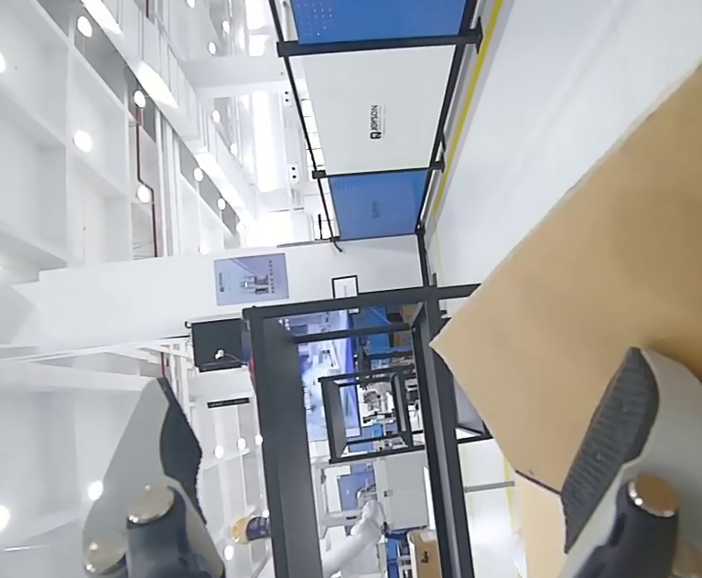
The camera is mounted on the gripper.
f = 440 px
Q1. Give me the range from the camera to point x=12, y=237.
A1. 3.7 m.

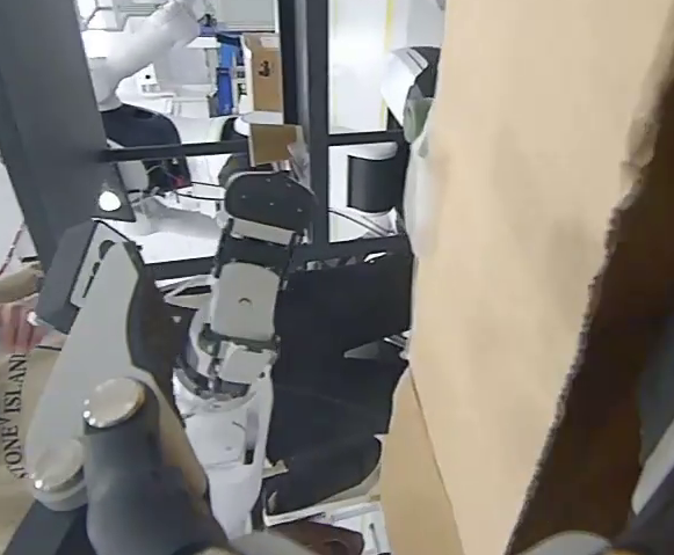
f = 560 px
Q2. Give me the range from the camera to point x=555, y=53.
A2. 0.1 m.

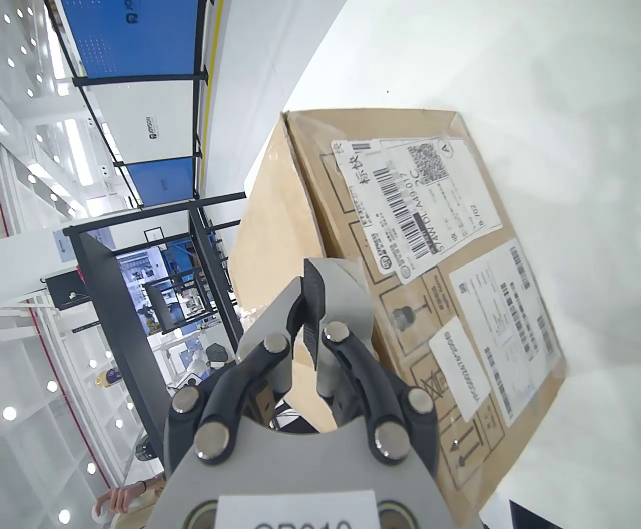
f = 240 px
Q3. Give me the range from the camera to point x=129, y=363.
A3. 0.7 m.

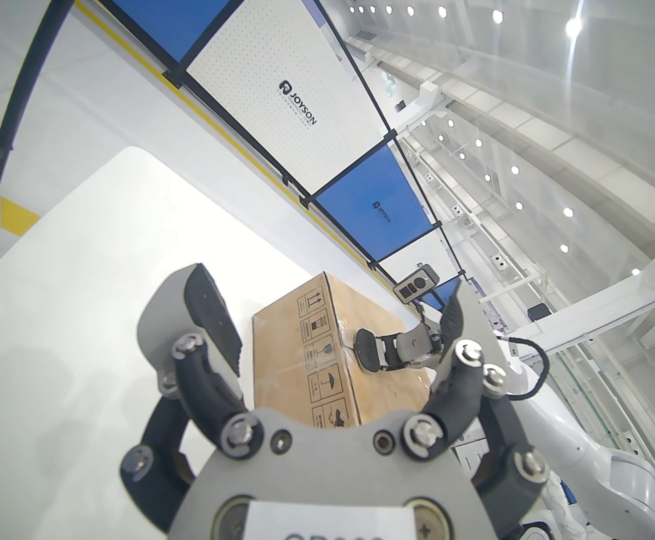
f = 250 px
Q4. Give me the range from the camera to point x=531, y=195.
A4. 5.3 m.

